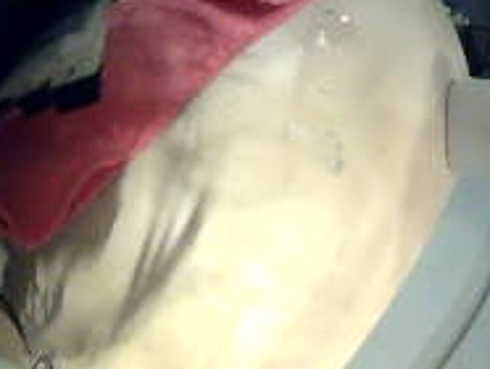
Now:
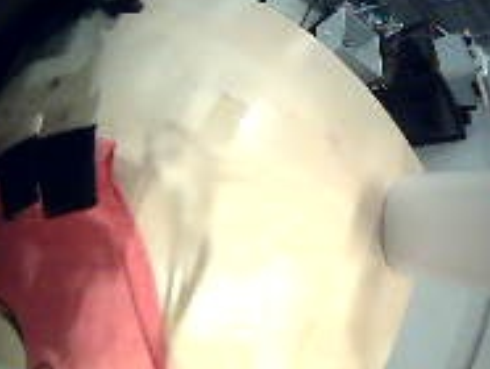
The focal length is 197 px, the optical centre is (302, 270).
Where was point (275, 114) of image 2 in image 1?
out of view
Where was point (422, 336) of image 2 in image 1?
[419, 292]
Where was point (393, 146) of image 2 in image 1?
[460, 59]
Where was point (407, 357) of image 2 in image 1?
[398, 311]
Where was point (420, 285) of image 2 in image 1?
[427, 242]
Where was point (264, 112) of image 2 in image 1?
out of view
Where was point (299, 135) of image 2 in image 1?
out of view
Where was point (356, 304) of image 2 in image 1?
[421, 143]
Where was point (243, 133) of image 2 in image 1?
out of view
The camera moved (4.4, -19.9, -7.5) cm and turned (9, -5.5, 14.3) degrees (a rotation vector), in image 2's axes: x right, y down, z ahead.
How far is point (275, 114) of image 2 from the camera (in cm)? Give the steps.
Match in image 1: out of view, so can't triangulate
Depth: about 15.3 cm
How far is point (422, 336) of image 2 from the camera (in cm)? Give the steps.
Match in image 1: (419, 292)
Lens distortion: too large to triangulate
Depth: about 70.0 cm
